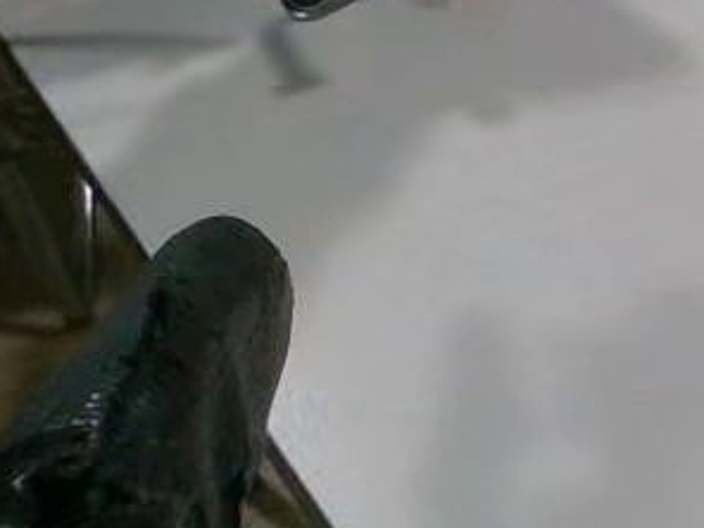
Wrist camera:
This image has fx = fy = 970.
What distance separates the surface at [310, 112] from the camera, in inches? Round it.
12 inches
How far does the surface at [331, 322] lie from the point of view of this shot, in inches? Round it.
10 inches
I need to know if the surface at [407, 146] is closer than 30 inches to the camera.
Yes
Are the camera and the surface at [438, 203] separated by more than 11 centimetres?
Yes
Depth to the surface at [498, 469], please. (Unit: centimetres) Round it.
22 centimetres
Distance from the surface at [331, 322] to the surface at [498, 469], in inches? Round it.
2 inches
